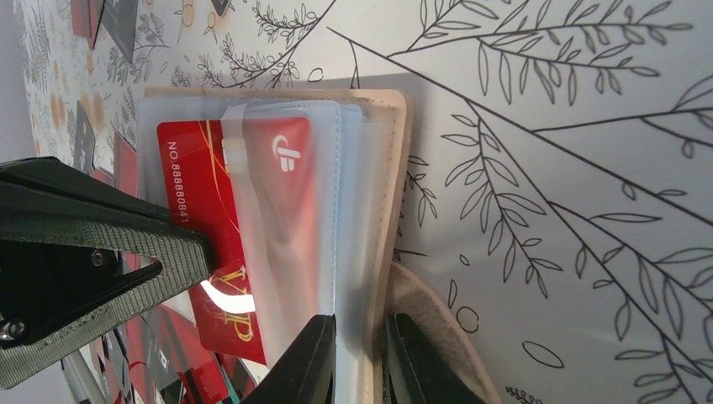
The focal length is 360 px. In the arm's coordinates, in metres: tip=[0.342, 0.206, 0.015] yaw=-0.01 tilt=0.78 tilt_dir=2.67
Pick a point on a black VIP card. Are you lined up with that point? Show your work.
Black VIP card: at (85, 142)
Where the gripper would land if it went straight down: (369, 331)
Offset right in the image ~ -0.330 m
Offset up in the image ~ 0.066 m
Image right, in the arm's axes = (cos(yaw), sin(yaw)) = (cos(-0.01), sin(-0.01)) = (1.000, -0.010)
Image up, in the arm's axes = (-sin(yaw), cos(yaw)) = (0.010, 1.000)
Move = offset right * image right + offset up * image up = -0.330 * (1.000, -0.010) + 0.066 * (0.010, 1.000) = (-0.329, 0.069) m
New position = tip + move = (0.342, 0.206) + (-0.329, 0.069) = (0.013, 0.275) m
Length of the move = sqrt((-0.329)**2 + 0.069**2) = 0.336 m
Lined up (within 0.02 m)? 0.336 >= 0.02, so no
